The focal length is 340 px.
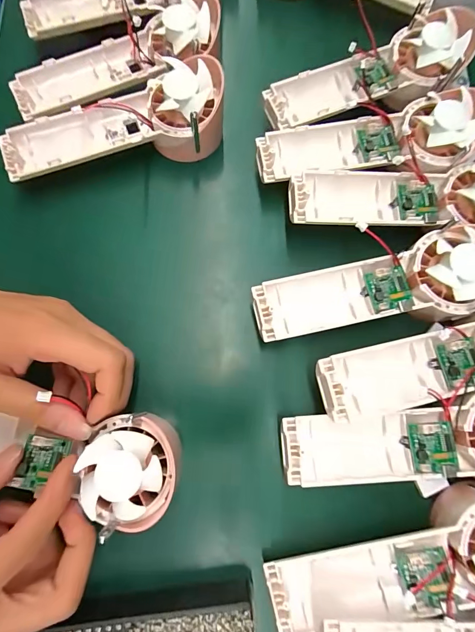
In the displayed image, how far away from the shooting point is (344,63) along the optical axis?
0.28m

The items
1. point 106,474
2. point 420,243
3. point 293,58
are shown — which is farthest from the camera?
point 293,58

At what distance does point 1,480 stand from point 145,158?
0.25 m

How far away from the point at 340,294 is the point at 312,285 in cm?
2.3

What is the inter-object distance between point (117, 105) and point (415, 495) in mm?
363

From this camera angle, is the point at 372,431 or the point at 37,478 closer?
the point at 37,478

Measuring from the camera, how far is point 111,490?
0.615 ft

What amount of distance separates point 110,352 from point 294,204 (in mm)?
163

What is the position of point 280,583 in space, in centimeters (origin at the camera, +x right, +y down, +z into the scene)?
(2.7, 16.8, 21.1)

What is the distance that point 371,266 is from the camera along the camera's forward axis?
9.65 inches

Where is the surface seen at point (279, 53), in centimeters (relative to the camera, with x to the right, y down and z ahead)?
(4.6, -29.0, 37.0)

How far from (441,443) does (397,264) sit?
0.12 metres

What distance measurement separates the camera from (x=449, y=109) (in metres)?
0.26

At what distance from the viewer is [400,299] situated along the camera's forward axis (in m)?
0.24

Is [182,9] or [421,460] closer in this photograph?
[421,460]

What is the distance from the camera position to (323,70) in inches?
11.16

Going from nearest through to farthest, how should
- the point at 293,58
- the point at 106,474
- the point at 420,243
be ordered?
the point at 106,474, the point at 420,243, the point at 293,58

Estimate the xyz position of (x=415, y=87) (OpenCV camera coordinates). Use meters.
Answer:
(0.150, -0.192, 0.285)

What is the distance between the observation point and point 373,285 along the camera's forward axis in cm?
24.1

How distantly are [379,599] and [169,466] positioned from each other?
155 millimetres

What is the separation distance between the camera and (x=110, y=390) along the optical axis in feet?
0.65

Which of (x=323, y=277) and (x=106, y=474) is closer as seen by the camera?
(x=106, y=474)

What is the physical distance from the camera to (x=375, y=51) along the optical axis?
28.8 centimetres
